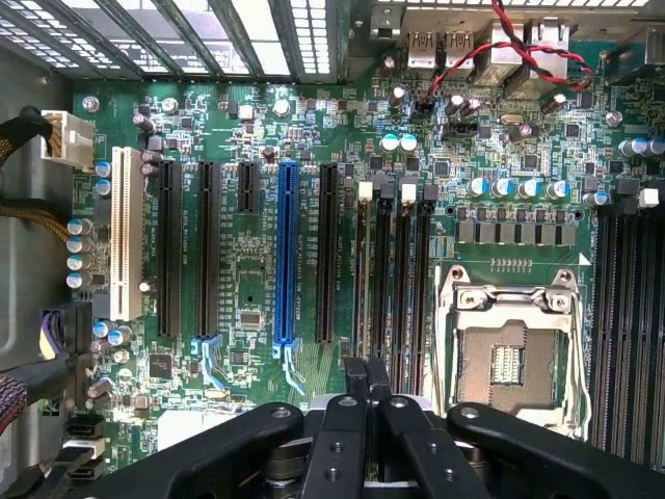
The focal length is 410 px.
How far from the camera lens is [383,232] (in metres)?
0.209

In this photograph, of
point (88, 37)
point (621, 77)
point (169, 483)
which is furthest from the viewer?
point (621, 77)

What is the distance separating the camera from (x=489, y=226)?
0.675 ft

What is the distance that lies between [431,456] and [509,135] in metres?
0.178

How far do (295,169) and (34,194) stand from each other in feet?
0.429

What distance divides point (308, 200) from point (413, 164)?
5.7 cm

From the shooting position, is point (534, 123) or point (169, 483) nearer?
point (169, 483)

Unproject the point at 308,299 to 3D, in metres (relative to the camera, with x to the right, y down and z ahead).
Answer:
(-0.012, 0.024, 0.214)

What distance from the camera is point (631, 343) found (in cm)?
21.1

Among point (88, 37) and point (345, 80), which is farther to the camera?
point (345, 80)

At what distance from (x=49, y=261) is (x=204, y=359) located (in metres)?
0.094

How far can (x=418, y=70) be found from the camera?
7.75 inches

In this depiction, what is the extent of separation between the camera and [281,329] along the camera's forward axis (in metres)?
0.204

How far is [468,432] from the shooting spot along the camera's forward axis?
0.098m

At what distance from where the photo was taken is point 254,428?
0.311 feet

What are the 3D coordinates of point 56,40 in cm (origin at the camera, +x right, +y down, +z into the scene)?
(-11.6, -9.0, 17.0)

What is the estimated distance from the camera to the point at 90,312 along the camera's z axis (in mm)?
214

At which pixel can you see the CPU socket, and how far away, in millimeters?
(508, 359), 210 millimeters
